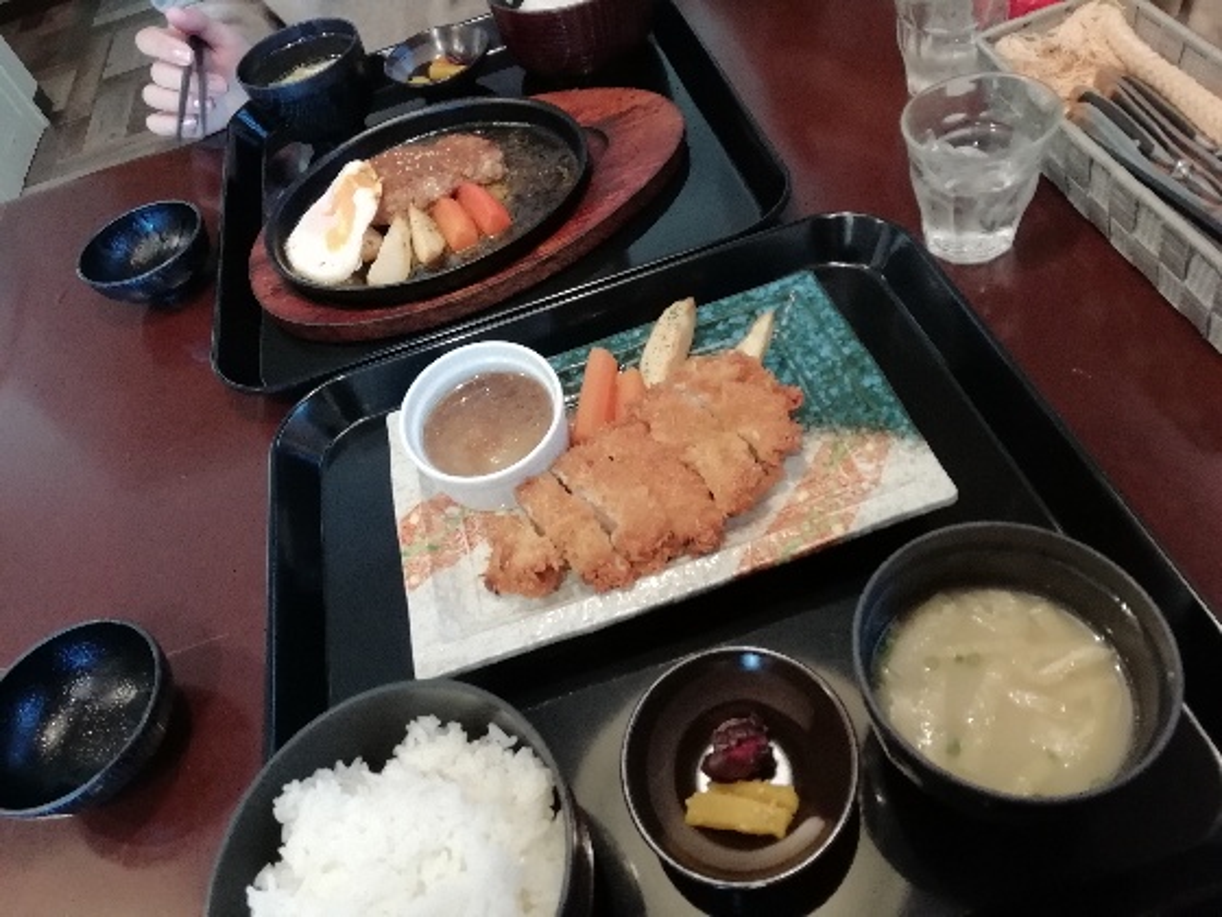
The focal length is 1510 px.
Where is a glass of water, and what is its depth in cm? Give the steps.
Pixel: (976, 160)
Edges: (952, 260), (998, 73)
Size in pixels = √((998 − 952)² + (260 − 73)²) = 193 px
Physical size ≈ 8.6 cm
Depth = focal length × physical size / size in pixels = 1510 × 8.6 / 193 = 67.3 cm
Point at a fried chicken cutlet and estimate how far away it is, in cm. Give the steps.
Pixel: (653, 479)
Edges: (489, 586), (799, 389)
Size in pixels = √((799 − 489)² + (586 − 389)²) = 367 px
Physical size ≈ 14.7 cm
Depth = focal length × physical size / size in pixels = 1510 × 14.7 / 367 = 60.5 cm
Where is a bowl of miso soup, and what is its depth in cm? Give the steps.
Pixel: (1015, 667)
Edges: (858, 614), (1172, 723)
Size in pixels = √((1172 − 858)² + (723 − 614)²) = 332 px
Physical size ≈ 11.3 cm
Depth = focal length × physical size / size in pixels = 1510 × 11.3 / 332 = 51.4 cm
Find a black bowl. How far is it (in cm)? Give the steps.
Pixel: (1046, 579)
Edges: (867, 588), (1181, 697)
Size in pixels = √((1181 − 867)² + (697 − 588)²) = 332 px
Physical size ≈ 11.4 cm
Depth = focal length × physical size / size in pixels = 1510 × 11.4 / 332 = 51.8 cm
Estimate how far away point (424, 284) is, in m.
0.73
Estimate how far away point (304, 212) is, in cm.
81.1
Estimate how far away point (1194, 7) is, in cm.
68.7
